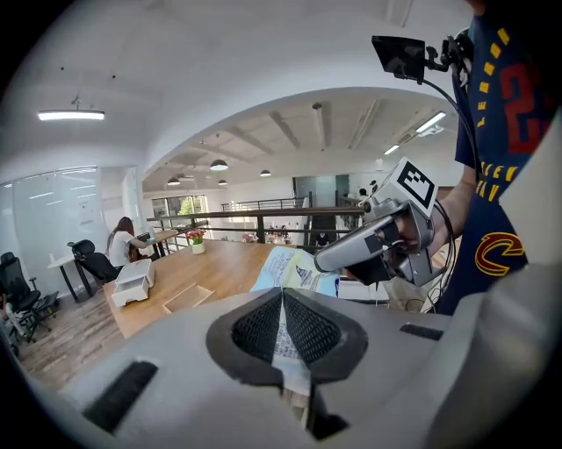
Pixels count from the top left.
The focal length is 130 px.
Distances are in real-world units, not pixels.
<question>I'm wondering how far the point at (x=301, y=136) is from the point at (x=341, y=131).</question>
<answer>They're about 5.0 ft apart.</answer>
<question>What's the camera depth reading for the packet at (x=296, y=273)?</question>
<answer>I'd estimate 0.5 ft.</answer>
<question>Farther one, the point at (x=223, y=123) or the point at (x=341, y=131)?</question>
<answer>Looks like the point at (x=341, y=131).</answer>
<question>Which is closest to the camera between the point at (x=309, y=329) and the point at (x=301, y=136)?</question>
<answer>I'd say the point at (x=309, y=329).</answer>
